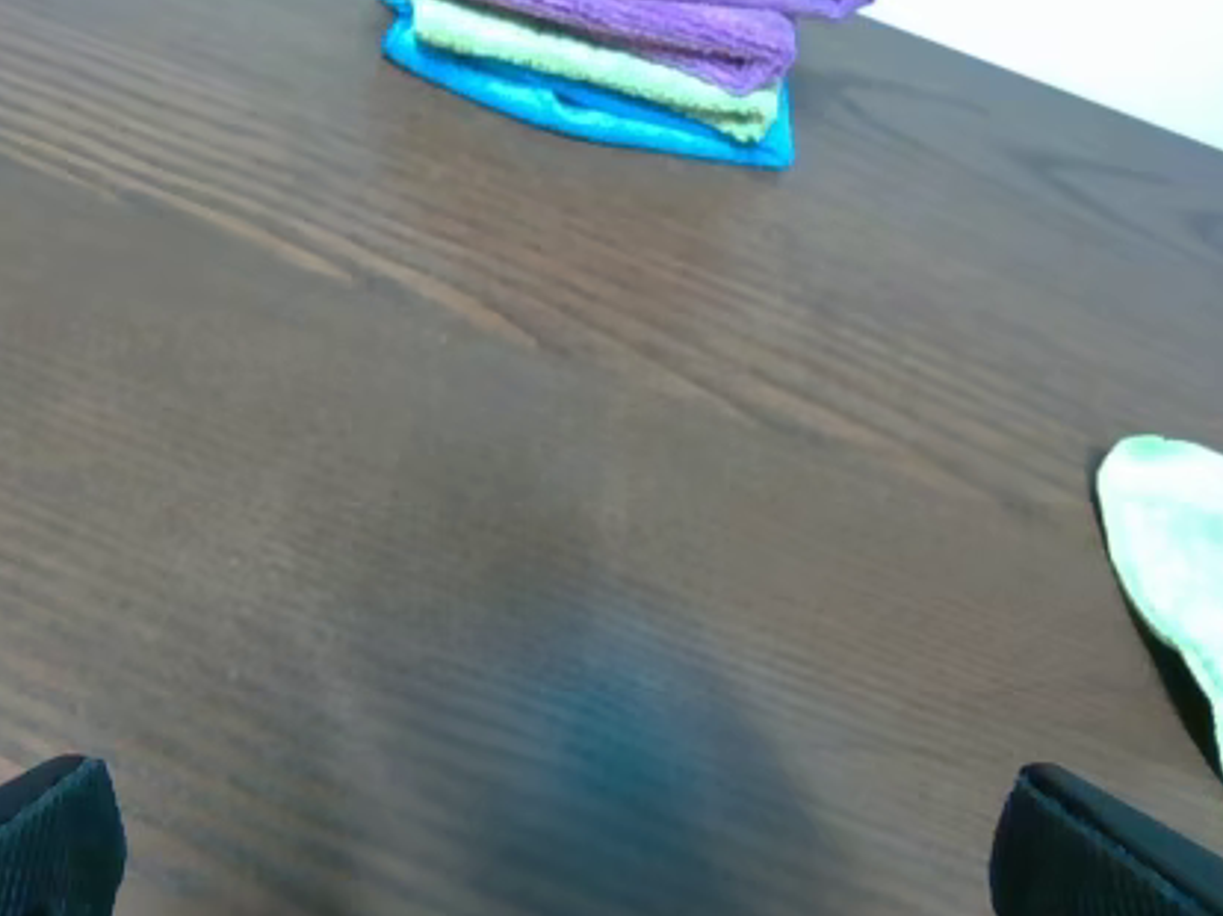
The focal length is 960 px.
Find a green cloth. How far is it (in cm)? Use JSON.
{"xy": [465, 28], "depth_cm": 35.7}
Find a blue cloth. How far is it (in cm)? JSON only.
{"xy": [550, 101], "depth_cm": 37.6}
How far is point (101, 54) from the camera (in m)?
0.34
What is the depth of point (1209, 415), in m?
0.38
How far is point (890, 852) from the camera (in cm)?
22.9
